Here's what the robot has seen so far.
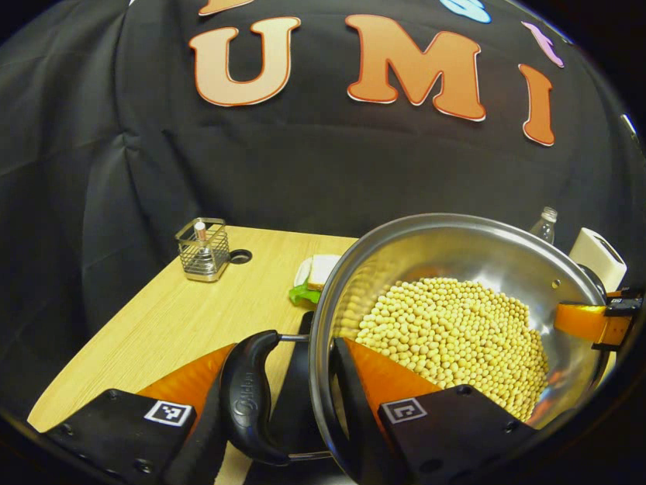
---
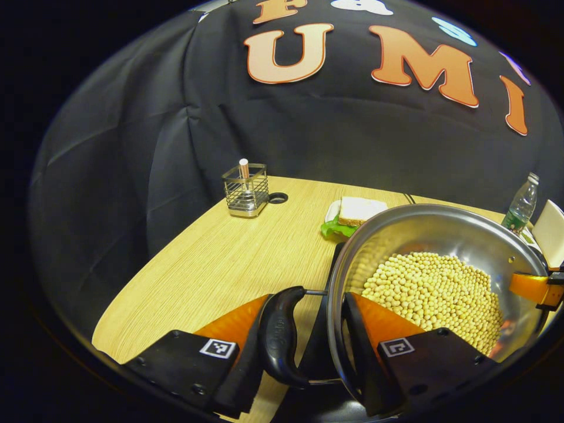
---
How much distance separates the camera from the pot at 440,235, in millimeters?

174

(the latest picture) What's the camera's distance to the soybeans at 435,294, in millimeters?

125

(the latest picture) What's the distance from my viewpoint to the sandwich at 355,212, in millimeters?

342

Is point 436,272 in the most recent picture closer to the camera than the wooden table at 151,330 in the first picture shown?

Yes.

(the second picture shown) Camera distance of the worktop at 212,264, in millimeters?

301

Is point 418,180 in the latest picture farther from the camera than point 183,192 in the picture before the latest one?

No.

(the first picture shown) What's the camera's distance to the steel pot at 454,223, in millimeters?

211

